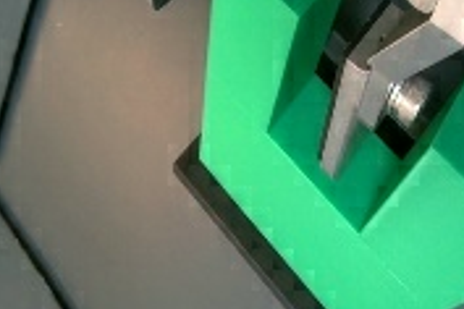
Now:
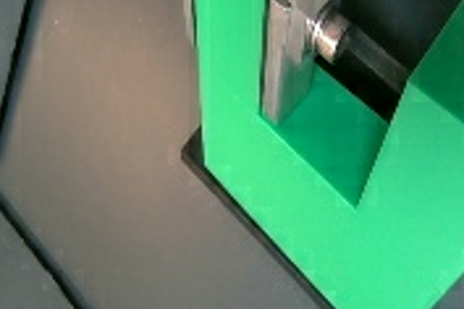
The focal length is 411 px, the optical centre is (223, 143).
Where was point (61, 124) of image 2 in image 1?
[60, 126]
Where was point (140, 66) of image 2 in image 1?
[139, 74]
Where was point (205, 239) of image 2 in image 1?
[198, 255]
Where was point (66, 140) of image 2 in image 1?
[64, 143]
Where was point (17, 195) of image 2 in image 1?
[14, 194]
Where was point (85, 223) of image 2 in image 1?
[79, 229]
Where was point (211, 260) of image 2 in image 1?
[203, 277]
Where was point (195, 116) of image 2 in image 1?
[192, 128]
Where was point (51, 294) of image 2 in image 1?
[42, 298]
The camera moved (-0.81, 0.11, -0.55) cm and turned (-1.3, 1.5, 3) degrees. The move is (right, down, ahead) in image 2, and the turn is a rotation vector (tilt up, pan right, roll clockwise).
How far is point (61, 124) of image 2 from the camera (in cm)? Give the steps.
Match in image 1: (60, 126)
Lens distortion: small
With the camera's turn undone = (60, 126) rotated by (1.3, -1.5, -3) degrees = (46, 125)
Disparity in x = 46 - 61 = -15 px
Pixels from centre = 46 - 223 = -177 px
Depth = (focal length × move right - pixels from centre × move ahead) / disparity = (411 × (-0.81) - (-177) × (-0.55)) / (-15) = (-332.91 - 97.35) / (-15) = -430.26 / (-15) = 28.7 cm
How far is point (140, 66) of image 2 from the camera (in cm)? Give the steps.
Match in image 1: (139, 74)
Lens distortion: small, but non-square pixels can throw off triangulation
Depth ≈ 25.4 cm
